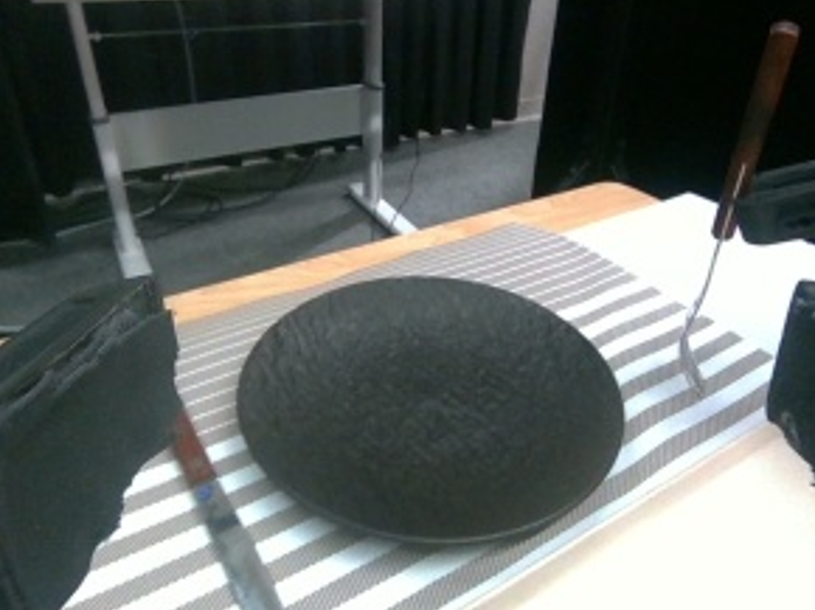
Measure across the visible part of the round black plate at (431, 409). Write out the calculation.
True size ≈ 20.0 cm
Edge pixels: (240, 410), (622, 410)
Size in the image = 622 - 240 = 382 px
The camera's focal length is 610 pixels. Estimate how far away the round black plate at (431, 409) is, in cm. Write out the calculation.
Distance = focal length × true size / size in the image = 610 × 20.0 / 382 = 31.9 cm
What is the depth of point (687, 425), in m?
0.347
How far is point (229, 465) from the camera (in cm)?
31.0
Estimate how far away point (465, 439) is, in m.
0.321
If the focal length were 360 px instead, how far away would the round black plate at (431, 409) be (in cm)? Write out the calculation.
Distance = focal length × true size / size in the image = 360 × 20.0 / 382 = 18.8 cm
